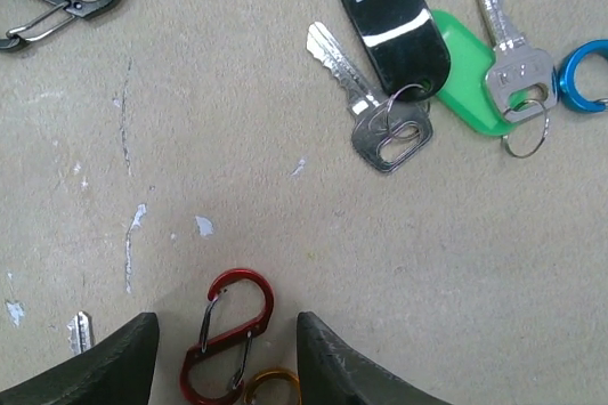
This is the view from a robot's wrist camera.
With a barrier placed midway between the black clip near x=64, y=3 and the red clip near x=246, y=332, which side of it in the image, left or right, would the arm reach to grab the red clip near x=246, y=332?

Right

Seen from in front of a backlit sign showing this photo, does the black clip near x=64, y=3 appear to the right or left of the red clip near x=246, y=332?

Left

